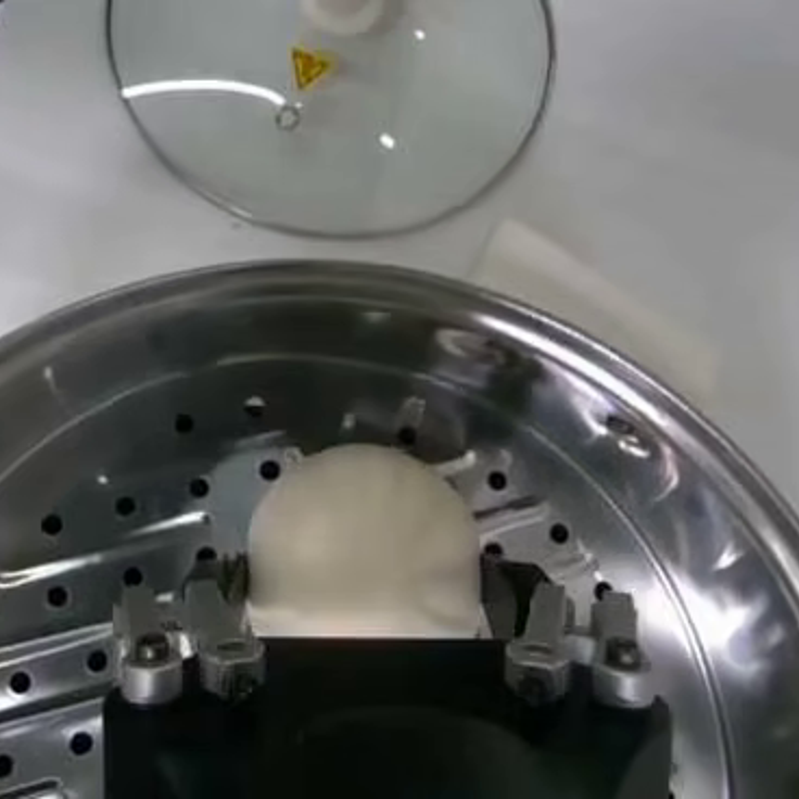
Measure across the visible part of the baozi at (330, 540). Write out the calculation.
Real size ≈ 7.6 cm
Opposite edges: (248, 540), (478, 540)
Apparent size = 478 - 248 = 230 px
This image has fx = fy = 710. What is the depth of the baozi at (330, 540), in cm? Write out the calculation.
Depth = focal length * real size / apparent size = 710 * 7.6 / 230 = 23.5 cm
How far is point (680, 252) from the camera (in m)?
0.445
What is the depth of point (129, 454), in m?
0.241
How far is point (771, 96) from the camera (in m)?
0.477
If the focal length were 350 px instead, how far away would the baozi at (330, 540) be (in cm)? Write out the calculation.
Depth = focal length * real size / apparent size = 350 * 7.6 / 230 = 11.6 cm
